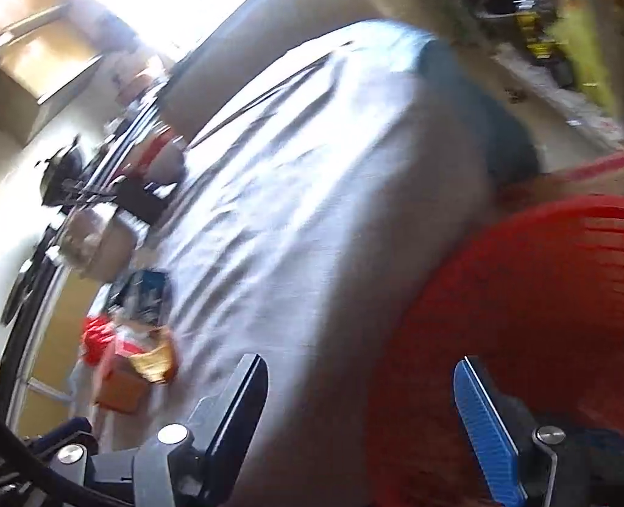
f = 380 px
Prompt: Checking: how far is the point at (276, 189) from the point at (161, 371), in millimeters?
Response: 201 mm

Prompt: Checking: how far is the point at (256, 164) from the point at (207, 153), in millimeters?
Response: 283 mm

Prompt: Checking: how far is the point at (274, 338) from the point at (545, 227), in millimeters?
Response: 187 mm

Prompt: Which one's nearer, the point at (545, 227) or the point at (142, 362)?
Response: the point at (545, 227)

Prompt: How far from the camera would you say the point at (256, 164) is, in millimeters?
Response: 436 mm

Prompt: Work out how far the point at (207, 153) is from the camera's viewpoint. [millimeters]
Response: 673 mm

